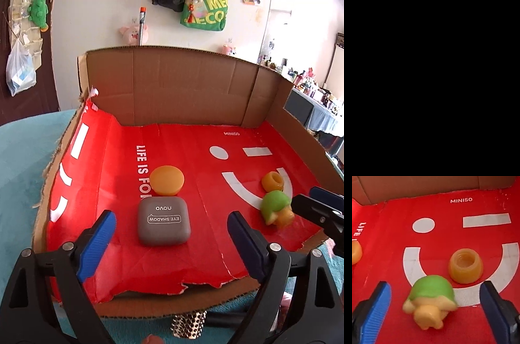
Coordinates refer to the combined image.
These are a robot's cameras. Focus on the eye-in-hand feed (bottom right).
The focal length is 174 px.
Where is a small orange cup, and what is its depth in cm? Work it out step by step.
Location: (466, 265)
Opposite edges: (465, 248), (465, 284)
Size in pixels = 284 − 248 = 36 px
Actual size ≈ 3.7 cm
Depth = focal length × actual size / size in pixels = 174 × 3.7 / 36 = 17.9 cm
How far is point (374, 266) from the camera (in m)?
0.212
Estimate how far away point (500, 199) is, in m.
0.250
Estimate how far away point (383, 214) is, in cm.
29.1
